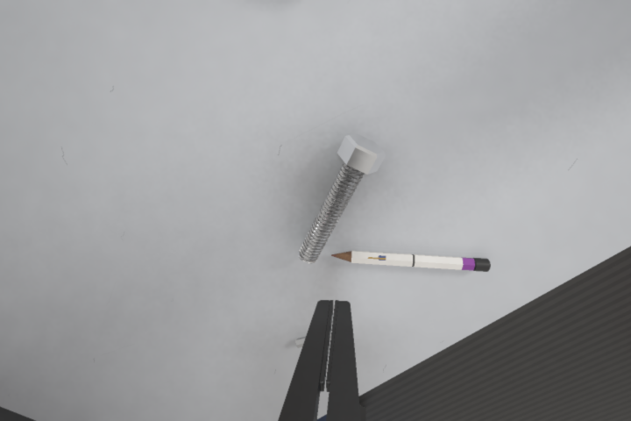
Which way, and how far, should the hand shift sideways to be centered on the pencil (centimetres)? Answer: 5.5 centimeters to the right
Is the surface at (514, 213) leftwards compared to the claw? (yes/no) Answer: No
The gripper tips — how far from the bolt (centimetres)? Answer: Around 8.6 centimeters
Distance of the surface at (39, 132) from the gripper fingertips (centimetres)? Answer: Around 23.8 centimeters
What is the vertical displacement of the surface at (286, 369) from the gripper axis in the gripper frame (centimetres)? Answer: 20.7 centimeters down
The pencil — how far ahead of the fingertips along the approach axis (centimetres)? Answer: Around 9.6 centimeters
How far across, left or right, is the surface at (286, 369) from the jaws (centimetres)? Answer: 6.4 centimeters to the left
